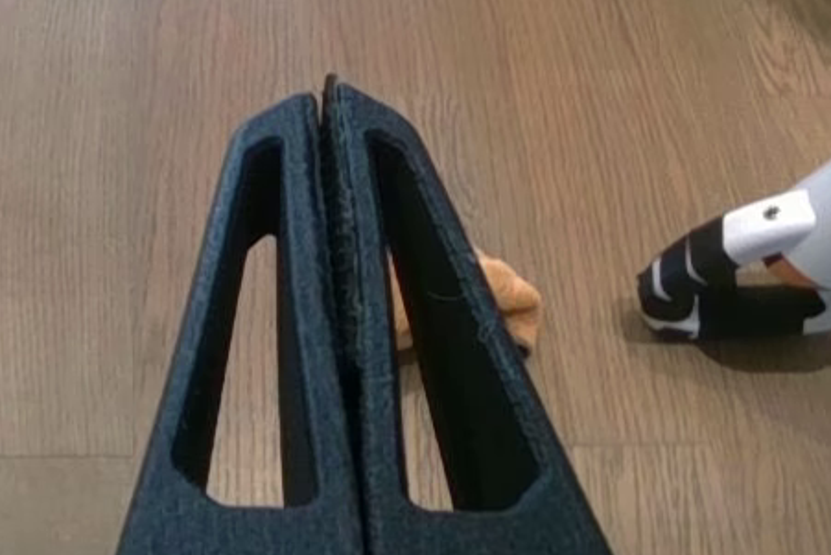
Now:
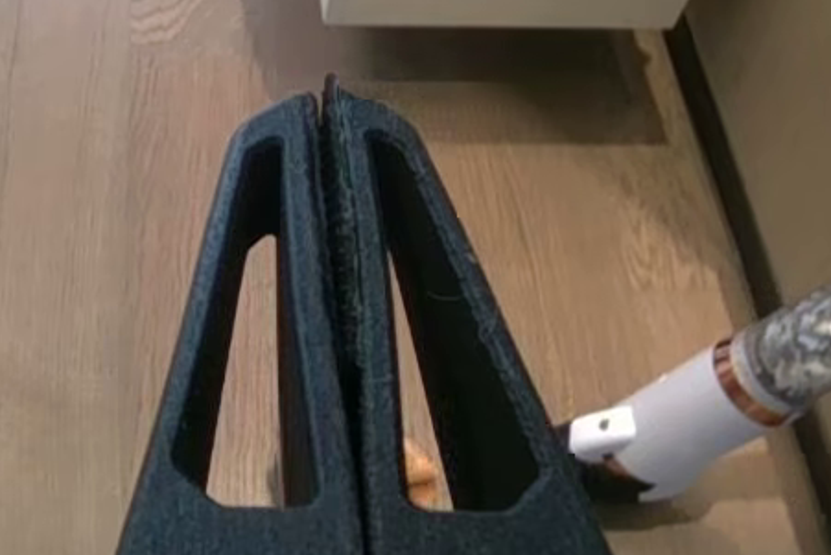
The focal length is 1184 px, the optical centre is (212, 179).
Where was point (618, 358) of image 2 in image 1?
[756, 170]
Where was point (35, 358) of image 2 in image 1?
[23, 168]
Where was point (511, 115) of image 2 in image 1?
out of view
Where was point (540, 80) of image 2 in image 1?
out of view
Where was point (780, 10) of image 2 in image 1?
out of view
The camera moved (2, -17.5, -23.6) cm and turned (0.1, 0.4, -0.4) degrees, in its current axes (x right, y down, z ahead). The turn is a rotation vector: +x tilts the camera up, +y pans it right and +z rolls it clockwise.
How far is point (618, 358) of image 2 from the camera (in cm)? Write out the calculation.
In image 1: (756, 170)
Lens distortion: small
Corrected for the turn = (756, 170) rotated by (-0.1, -0.4, 0.4) degrees = (746, 176)
Parallax in y = 176 - 358 = -182 px
Pixels from centre = 176 - 179 = -3 px
Depth = (focal length * move down - pixels from centre * move ahead) / parallax = (1184 * (-17.5) - (-3) * (-23.6)) / (-182) = (-20720 - 70.8) / (-182) = -20790.8 / (-182) = 114.2 cm
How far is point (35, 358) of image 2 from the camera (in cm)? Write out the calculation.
In image 1: (23, 168)
Lens distortion: small
Corrected for the turn = (23, 168) rotated by (-0.1, -0.4, 0.4) degrees = (15, 169)
Parallax in y = 169 - 358 = -189 px
Pixels from centre = 169 - 179 = -10 px
Depth = (focal length * move down - pixels from centre * move ahead) / parallax = (1184 * (-17.5) - (-10) * (-23.6)) / (-189) = (-20720 - 236) / (-189) = -20956 / (-189) = 110.9 cm
